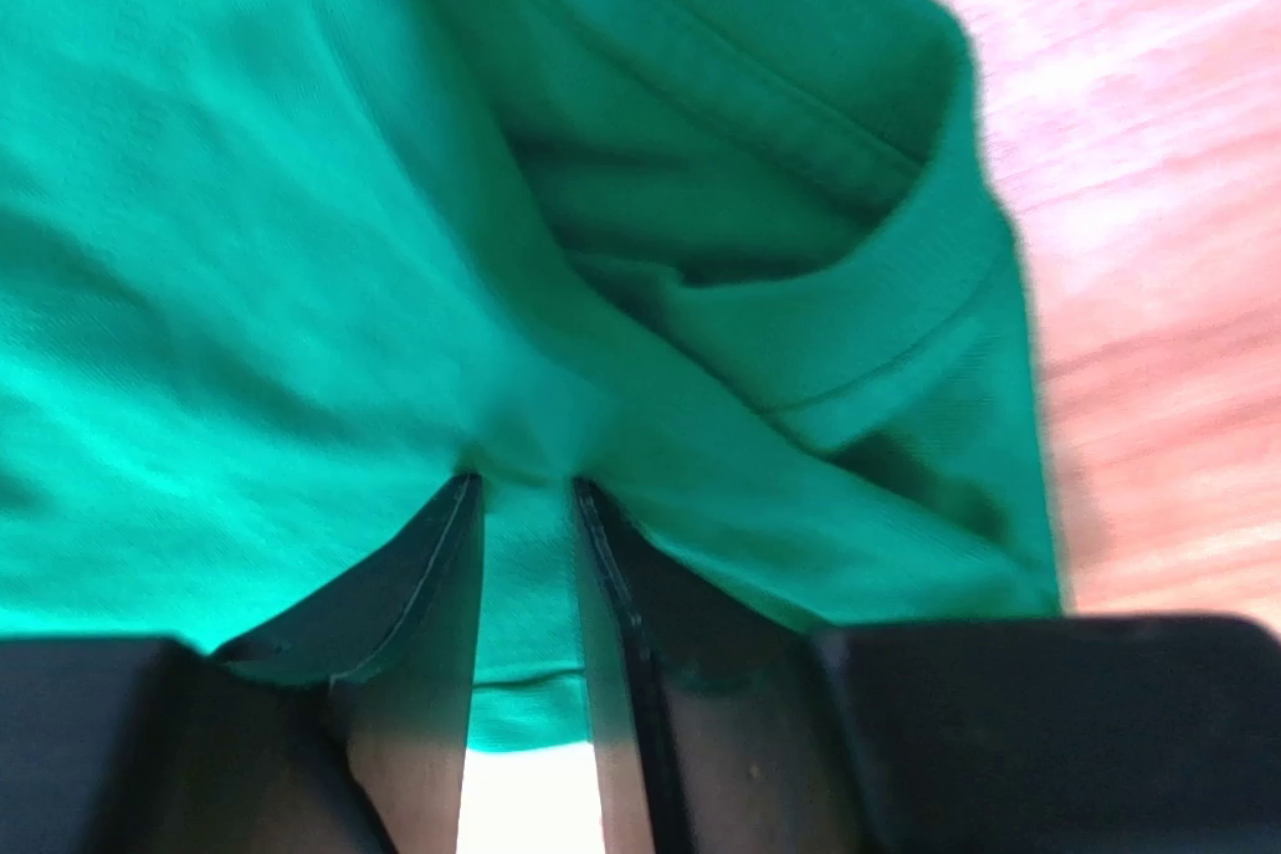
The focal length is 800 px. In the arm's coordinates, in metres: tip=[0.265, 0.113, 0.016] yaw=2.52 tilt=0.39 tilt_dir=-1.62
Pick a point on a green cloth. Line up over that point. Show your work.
Green cloth: at (251, 240)
Spot straight below the gripper: (533, 496)
Error right in the picture: about -0.044 m
Error up in the picture: about 0.048 m
Picture right, in the arm's axes = (cos(yaw), sin(yaw)) = (cos(2.52), sin(2.52)) = (-0.813, 0.582)
Picture up, in the arm's axes = (-sin(yaw), cos(yaw)) = (-0.582, -0.813)
Move = error right * picture right + error up * picture up = -0.044 * (-0.813, 0.582) + 0.048 * (-0.582, -0.813) = (0.008, -0.065) m
Goal = tip + move = (0.265, 0.113) + (0.008, -0.065) = (0.273, 0.048) m
Length of the move = sqrt(0.008^2 + (-0.065)^2) = 0.065 m
Lined up before moving (within 0.02 m)? 0.065 >= 0.02, so no
